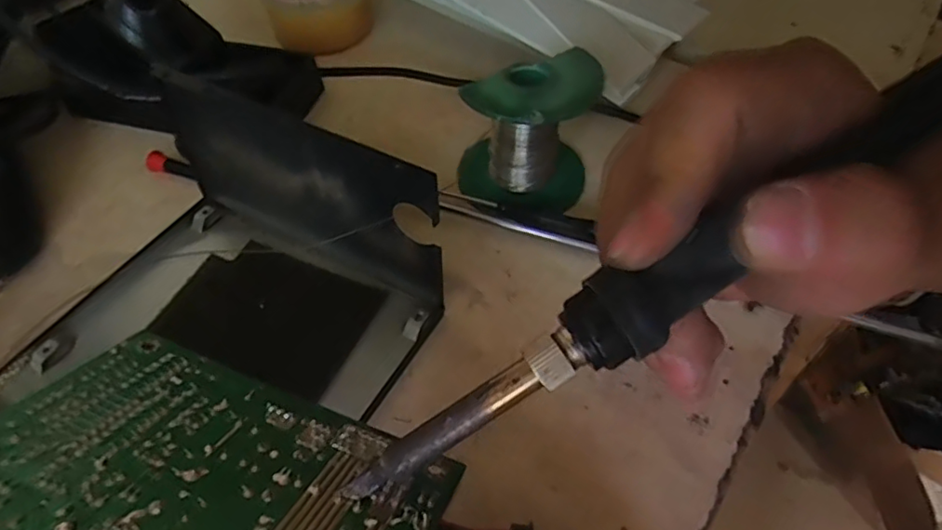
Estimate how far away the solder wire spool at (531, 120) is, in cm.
29.8
